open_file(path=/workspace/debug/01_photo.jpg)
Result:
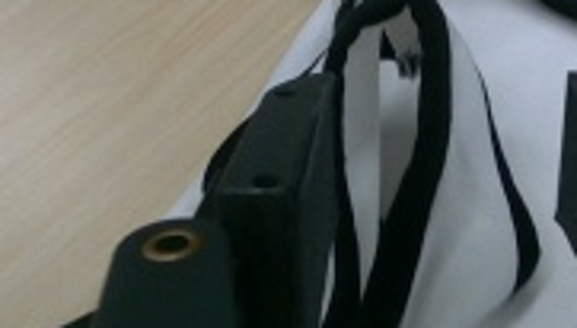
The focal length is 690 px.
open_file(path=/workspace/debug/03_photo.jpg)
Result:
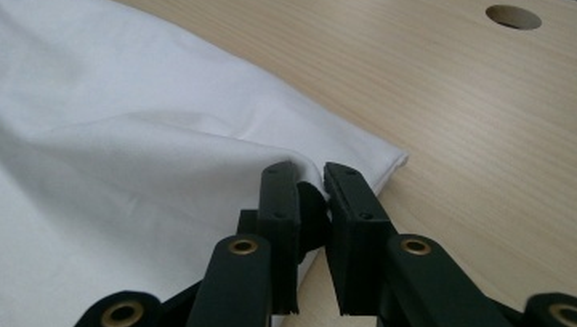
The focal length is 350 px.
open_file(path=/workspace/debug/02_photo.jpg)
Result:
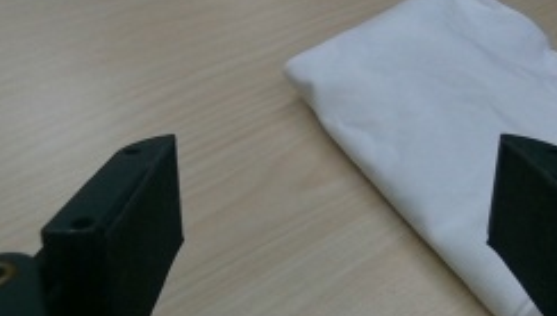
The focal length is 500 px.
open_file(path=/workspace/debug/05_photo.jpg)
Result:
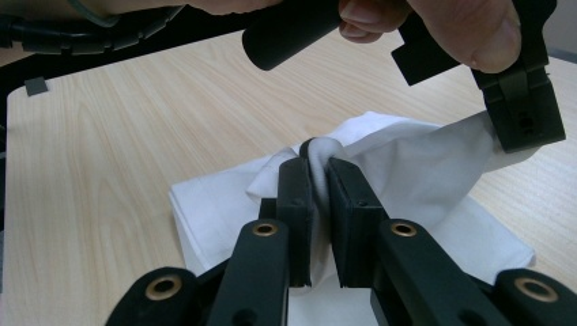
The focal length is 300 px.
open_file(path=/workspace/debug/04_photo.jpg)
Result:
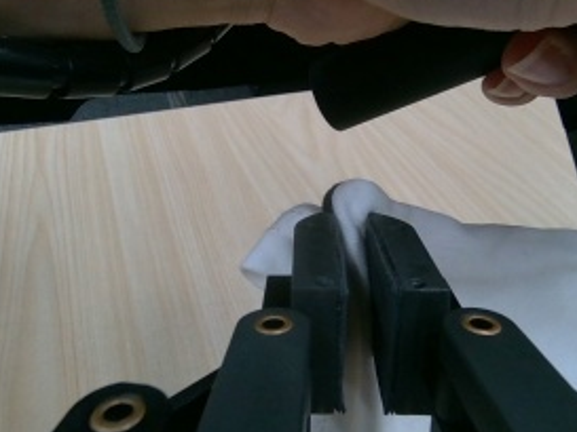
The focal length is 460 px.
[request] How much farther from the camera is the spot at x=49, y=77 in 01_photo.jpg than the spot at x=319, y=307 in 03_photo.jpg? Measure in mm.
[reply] 73 millimetres.
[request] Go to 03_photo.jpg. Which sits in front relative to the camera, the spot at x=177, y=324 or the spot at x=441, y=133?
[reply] The spot at x=177, y=324.
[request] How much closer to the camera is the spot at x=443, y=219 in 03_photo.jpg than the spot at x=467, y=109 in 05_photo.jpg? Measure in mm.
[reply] 112 millimetres.
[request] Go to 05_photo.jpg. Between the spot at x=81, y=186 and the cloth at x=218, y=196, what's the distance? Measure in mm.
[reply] 122 millimetres.
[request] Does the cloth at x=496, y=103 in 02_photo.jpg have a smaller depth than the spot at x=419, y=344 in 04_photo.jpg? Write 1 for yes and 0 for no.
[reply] 0
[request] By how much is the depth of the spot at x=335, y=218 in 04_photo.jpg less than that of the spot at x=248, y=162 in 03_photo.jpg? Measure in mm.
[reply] 29 millimetres.
